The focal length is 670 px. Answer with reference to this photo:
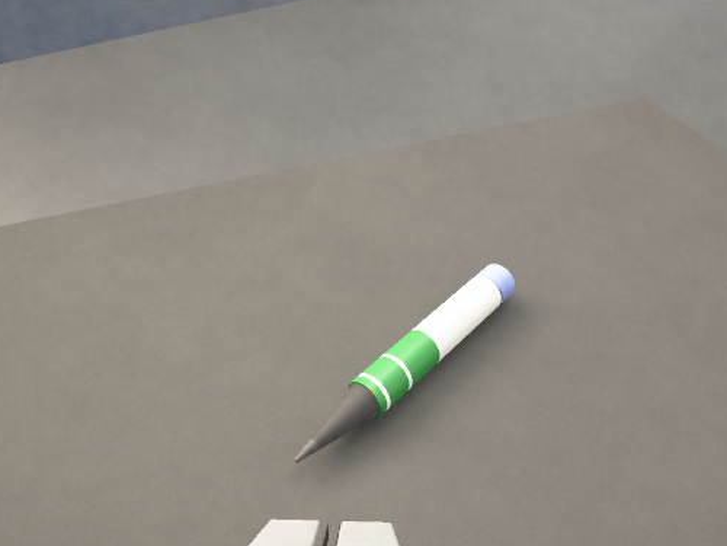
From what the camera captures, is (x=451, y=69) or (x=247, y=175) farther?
(x=451, y=69)

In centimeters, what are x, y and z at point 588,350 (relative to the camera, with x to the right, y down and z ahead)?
(6.8, 2.3, 20.0)

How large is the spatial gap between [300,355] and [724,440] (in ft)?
0.396

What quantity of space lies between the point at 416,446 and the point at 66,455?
3.40 inches

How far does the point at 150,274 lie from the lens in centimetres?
20.8

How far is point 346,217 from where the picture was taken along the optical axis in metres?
0.235

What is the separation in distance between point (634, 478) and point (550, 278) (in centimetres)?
7.3

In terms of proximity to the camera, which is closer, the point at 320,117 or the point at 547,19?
the point at 320,117

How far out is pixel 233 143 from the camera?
10.36 inches

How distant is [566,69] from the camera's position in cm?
33.1

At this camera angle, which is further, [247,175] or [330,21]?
[330,21]

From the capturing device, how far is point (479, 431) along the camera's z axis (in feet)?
0.580

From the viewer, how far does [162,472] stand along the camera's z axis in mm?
162

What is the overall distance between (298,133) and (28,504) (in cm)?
16.8

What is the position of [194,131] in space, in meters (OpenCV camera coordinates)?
(-0.067, -0.056, 0.267)

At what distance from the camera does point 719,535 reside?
0.527 ft

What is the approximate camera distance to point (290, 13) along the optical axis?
0.349 metres

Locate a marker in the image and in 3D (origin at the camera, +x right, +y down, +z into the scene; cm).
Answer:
(413, 355), at (1.4, 2.2, 17.9)
